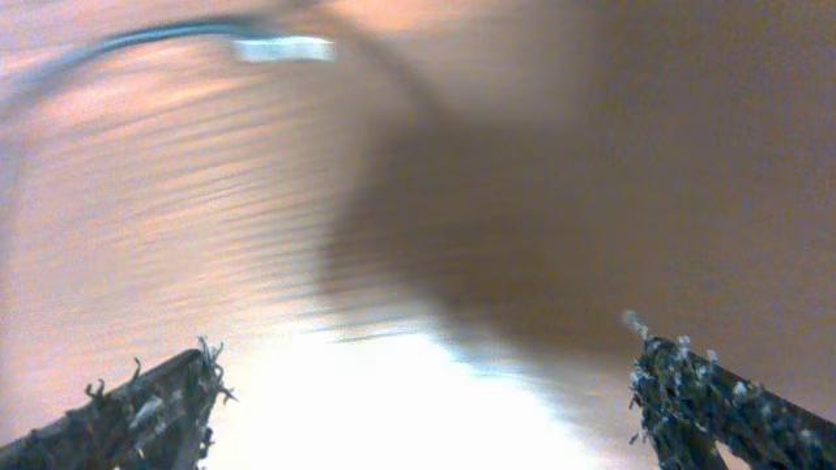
Is the fingertip distance to the metal-tipped plug shorter than 6 cm?
Options: Yes | No

No

